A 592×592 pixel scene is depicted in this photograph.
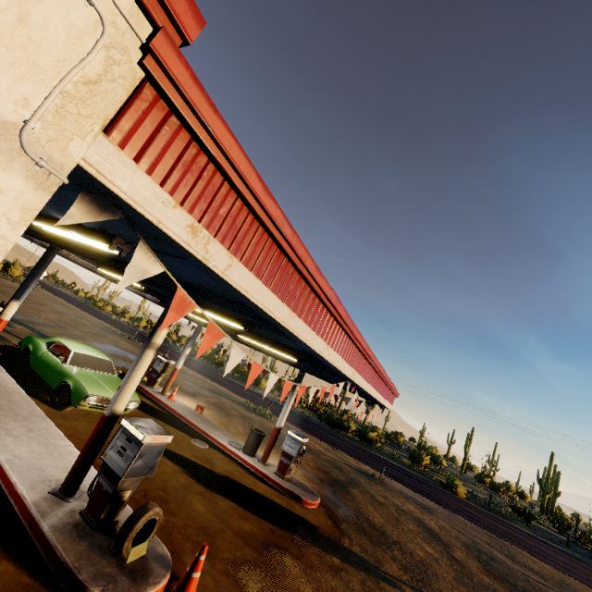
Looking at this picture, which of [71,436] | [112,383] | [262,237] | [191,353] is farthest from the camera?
[191,353]

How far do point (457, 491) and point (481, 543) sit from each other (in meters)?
12.9

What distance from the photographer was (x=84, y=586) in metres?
3.69

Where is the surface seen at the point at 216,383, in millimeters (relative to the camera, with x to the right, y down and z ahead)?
(-6976, 7710, 26109)

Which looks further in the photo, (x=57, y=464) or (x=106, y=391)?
(x=106, y=391)

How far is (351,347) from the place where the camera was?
18.6 ft

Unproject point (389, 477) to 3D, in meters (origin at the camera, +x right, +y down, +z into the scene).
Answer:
(5.81, 11.25, 18.33)

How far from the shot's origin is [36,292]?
120 ft

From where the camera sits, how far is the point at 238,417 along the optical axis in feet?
56.6

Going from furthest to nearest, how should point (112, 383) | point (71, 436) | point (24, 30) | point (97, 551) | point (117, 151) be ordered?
point (112, 383) → point (71, 436) → point (97, 551) → point (117, 151) → point (24, 30)

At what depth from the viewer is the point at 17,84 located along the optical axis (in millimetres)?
1153

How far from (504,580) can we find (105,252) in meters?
16.6

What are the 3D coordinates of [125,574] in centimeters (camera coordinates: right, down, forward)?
(-235, 385, 408)

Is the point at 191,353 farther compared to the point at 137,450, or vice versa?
the point at 191,353

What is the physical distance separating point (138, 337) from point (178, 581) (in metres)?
36.1

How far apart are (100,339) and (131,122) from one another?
85.5 ft

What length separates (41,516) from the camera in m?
4.38

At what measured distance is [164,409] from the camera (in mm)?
12938

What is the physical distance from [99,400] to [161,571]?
5.64 m

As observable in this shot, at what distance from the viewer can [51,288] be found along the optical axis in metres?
57.4

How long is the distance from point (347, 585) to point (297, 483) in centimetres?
442

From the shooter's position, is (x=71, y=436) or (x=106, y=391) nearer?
(x=71, y=436)

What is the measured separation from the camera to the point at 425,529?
12266 mm
